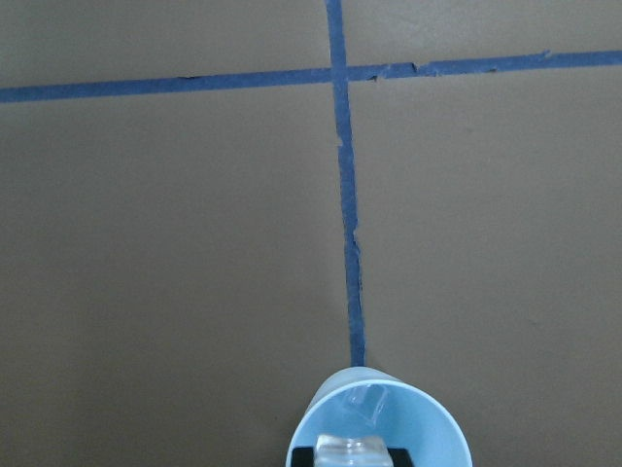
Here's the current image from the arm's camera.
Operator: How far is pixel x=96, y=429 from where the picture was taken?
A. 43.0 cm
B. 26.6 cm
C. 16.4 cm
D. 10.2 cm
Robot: B.
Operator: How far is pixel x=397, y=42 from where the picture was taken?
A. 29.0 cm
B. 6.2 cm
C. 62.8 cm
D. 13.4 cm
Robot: A.
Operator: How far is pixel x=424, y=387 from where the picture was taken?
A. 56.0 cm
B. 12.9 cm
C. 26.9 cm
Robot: C.
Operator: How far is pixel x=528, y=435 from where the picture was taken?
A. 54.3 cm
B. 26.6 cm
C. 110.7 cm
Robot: B.
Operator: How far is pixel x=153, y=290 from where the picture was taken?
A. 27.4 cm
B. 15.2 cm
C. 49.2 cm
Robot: A.
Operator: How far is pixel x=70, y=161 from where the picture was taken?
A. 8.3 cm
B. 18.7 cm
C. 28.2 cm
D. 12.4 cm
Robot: C.
